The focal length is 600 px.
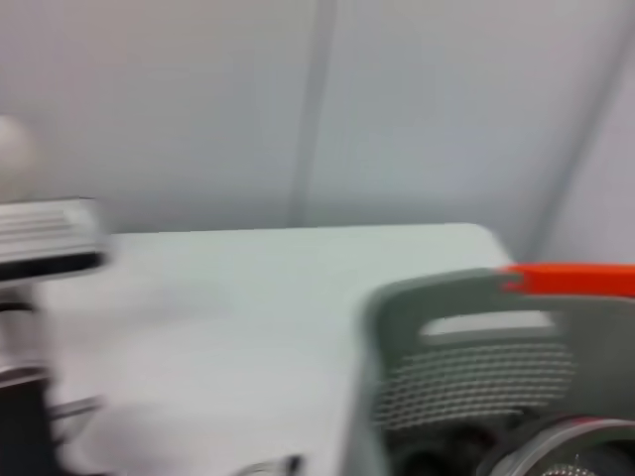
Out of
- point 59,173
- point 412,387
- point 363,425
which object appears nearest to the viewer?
point 363,425

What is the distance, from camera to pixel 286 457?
51.0 centimetres

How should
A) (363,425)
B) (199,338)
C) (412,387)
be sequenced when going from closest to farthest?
1. (363,425)
2. (412,387)
3. (199,338)

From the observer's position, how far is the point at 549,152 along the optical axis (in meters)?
0.79

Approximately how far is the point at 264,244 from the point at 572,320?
0.38 meters

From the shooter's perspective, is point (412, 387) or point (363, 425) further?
point (412, 387)

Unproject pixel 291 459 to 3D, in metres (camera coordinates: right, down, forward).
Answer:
(-0.027, 0.184, 0.509)

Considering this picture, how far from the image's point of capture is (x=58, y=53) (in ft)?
2.03

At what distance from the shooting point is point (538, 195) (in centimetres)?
83.6

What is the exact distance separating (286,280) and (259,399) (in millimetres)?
167

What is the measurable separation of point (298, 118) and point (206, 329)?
0.27 m

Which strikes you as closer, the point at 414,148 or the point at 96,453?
the point at 96,453

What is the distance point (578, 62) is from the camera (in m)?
0.71

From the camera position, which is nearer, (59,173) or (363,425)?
(363,425)

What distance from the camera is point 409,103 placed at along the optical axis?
28.05 inches

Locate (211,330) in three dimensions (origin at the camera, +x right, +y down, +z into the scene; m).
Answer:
(-0.114, 0.091, 0.613)

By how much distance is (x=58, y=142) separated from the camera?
677 millimetres

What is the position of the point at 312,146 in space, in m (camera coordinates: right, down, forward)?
(-0.014, -0.116, 0.730)

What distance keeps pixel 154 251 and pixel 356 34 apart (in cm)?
33.4

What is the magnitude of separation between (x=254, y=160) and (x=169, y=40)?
17.0 centimetres

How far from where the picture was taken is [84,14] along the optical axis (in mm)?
599

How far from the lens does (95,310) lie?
61.8 centimetres

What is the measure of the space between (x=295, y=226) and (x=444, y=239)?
0.20 meters
